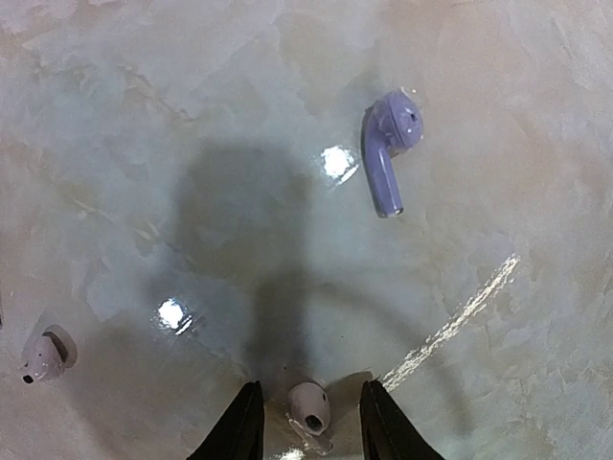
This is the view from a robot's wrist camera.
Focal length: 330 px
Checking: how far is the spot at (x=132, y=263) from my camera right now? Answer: 9 centimetres
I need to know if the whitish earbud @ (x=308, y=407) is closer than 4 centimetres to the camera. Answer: No
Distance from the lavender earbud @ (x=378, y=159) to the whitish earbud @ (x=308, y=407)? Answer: 7 centimetres
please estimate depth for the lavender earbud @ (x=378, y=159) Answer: 8 centimetres
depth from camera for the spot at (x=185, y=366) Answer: 9 centimetres
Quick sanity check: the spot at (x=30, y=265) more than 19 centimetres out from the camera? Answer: No
